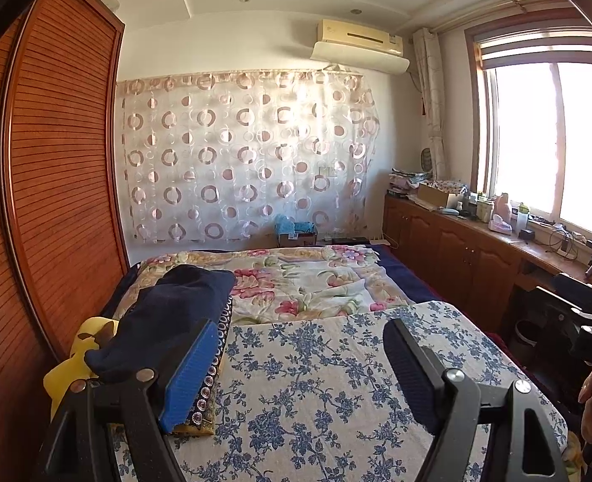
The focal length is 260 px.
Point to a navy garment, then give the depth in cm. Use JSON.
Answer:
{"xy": [172, 311], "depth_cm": 34.7}

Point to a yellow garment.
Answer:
[80,353]

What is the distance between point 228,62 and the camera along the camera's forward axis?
1.634m

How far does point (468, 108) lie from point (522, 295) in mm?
1445

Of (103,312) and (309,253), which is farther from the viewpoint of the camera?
(309,253)

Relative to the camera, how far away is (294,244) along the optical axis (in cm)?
195.3

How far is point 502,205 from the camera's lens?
50.38 inches

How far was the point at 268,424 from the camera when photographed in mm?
264

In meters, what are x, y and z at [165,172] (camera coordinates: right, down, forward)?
(-1.026, -0.550, 1.811)

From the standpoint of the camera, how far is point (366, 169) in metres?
2.128

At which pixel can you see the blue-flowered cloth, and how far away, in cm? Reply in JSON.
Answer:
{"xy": [306, 416], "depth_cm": 27.8}

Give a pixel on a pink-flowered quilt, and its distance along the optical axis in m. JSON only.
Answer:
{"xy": [306, 281], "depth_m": 1.158}

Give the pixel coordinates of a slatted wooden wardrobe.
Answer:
(55, 185)

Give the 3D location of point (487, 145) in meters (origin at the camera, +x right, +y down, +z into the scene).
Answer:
(1.444, -0.757, 1.476)

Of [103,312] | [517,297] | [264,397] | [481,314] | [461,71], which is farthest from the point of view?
[461,71]

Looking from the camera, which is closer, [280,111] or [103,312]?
[103,312]

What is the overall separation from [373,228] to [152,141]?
6.668 feet

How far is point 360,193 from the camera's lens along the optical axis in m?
2.172

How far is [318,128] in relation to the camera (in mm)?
1948

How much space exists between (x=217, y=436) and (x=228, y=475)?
57 millimetres

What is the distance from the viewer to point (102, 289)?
0.870 meters

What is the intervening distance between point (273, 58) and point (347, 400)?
86.29 inches
